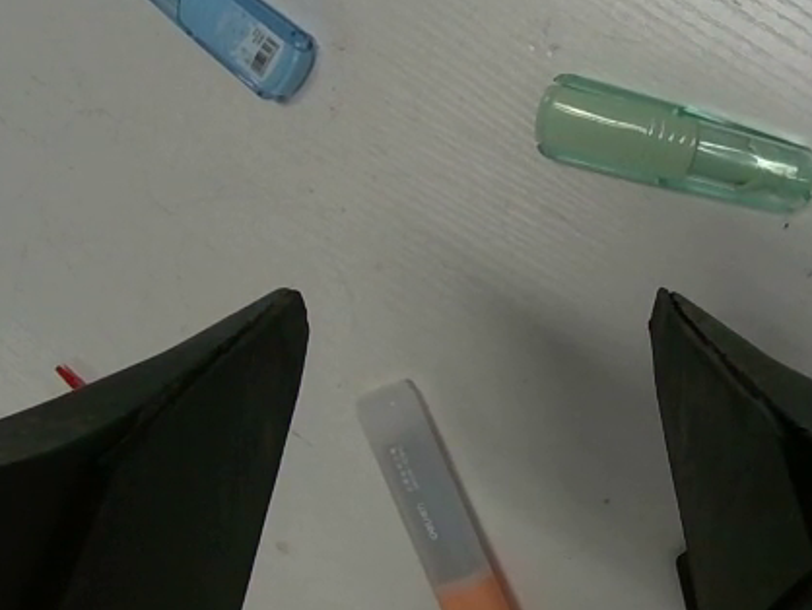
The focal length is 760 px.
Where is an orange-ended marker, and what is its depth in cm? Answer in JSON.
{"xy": [447, 523], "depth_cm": 27.4}
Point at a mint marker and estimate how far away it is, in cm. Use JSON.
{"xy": [675, 142], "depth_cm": 22.7}
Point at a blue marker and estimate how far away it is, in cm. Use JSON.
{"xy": [212, 39], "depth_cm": 26.4}
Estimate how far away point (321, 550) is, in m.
0.305
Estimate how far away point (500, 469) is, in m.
0.276
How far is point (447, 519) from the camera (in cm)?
27.4
